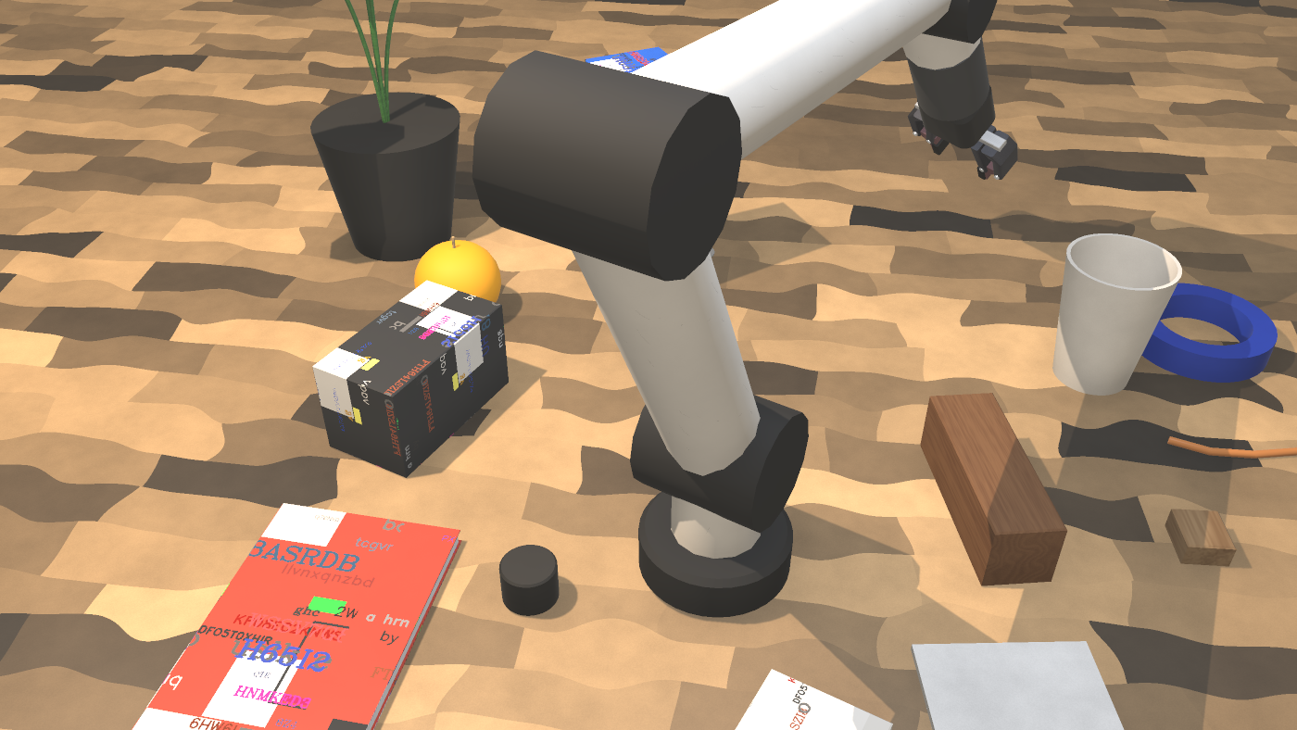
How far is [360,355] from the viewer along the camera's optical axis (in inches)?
31.56

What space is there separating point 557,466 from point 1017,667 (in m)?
0.343

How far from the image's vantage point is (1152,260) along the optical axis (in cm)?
87.3

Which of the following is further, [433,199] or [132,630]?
[433,199]

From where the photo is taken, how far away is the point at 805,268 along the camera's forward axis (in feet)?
3.429

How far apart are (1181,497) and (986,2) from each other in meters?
0.376

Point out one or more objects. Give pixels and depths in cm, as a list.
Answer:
- cylinder (529, 580): 69.3 cm

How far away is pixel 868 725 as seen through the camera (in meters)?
0.605

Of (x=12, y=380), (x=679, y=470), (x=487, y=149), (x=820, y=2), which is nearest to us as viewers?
(x=487, y=149)

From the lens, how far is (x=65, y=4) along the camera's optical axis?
162.1cm

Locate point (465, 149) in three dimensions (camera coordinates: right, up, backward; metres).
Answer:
(-0.204, 0.240, -1.244)

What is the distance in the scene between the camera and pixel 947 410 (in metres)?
0.797

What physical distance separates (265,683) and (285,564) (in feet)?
0.310

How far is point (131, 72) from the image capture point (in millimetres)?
1416

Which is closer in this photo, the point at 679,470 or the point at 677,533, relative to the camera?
the point at 679,470

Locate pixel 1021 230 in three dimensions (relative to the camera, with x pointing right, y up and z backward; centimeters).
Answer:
(37.0, 13.4, -110.5)

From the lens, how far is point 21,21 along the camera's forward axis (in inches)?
61.50

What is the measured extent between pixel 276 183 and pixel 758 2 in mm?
802
